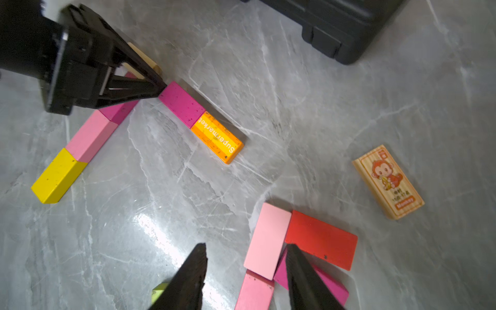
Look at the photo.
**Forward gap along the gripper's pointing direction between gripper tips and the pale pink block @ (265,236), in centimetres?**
5.7

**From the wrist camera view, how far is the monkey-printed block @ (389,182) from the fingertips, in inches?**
6.0

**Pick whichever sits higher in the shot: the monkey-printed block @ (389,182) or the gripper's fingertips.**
The monkey-printed block @ (389,182).

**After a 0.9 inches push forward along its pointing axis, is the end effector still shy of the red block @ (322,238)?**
Yes.

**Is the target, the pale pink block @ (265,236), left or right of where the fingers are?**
right

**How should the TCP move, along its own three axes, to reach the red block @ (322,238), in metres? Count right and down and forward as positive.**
(+0.070, +0.050, +0.051)

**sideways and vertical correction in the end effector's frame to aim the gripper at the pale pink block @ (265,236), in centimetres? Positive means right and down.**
(+1.8, +5.5)

